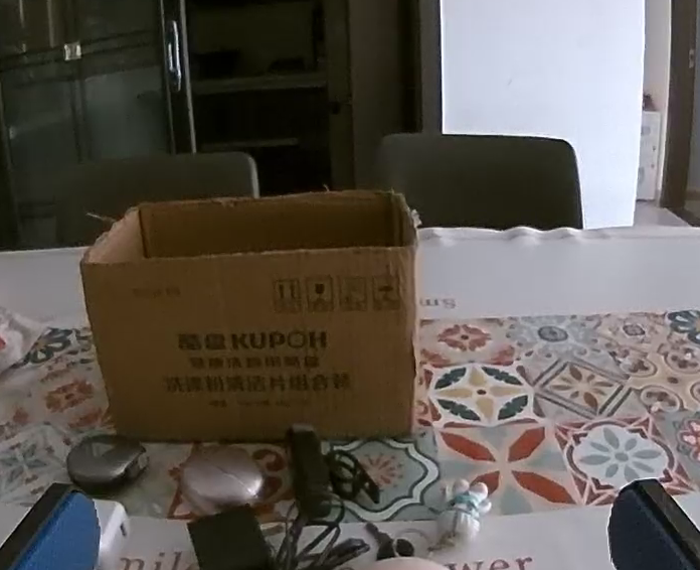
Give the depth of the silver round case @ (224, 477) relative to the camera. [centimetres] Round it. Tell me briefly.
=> Roughly 37 centimetres from the viewpoint.
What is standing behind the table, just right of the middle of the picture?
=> It is the dark back of a chair.
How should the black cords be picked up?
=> Gently, without tugging or tangling them.
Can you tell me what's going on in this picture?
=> An open carton stands on a table with a colourful tile-patterned covering, with two rounded mouse-like gadgets, black cables and a little white figure in front of it and chairs behind.
